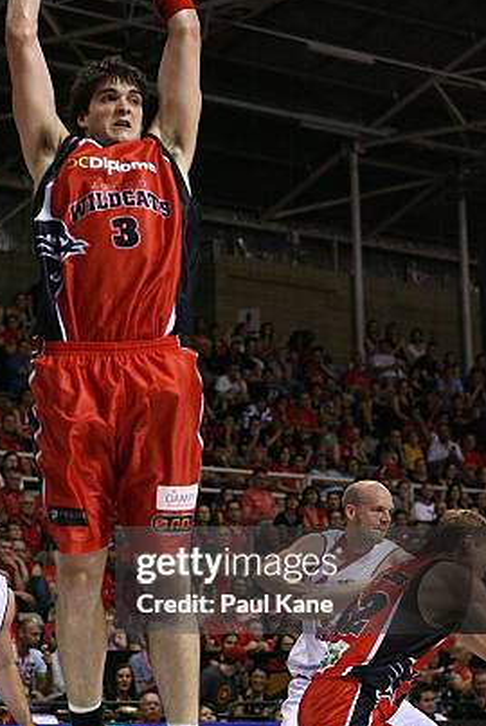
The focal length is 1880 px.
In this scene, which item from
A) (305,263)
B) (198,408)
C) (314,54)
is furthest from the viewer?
(305,263)

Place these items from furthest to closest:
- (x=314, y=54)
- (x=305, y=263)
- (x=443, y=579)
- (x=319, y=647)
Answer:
(x=305, y=263) → (x=314, y=54) → (x=319, y=647) → (x=443, y=579)

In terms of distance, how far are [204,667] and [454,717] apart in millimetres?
2534

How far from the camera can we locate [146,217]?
6.39 m

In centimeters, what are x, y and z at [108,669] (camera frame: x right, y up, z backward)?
(-108, -247, -1508)

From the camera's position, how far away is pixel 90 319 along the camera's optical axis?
21.0ft

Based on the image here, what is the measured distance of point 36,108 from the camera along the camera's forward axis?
6470mm

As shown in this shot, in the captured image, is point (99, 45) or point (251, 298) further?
point (251, 298)

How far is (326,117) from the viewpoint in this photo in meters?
28.5

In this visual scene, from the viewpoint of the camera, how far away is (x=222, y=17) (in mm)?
25196

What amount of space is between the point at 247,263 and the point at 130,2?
7890mm

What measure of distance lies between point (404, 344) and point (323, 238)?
399 centimetres

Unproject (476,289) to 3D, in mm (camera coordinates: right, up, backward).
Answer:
(4248, 1344, -34360)

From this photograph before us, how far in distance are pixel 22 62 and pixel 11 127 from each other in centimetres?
2183

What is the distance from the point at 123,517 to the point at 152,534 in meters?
0.22

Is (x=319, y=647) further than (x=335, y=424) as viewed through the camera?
No

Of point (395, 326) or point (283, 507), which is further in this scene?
point (395, 326)

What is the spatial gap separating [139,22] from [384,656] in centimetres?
1620

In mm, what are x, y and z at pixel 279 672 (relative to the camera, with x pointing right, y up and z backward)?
(326, -2729, -16514)

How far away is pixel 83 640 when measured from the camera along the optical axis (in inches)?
250

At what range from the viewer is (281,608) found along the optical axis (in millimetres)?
17523

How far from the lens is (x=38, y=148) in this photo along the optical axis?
6491mm

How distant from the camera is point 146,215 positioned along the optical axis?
6.40 meters
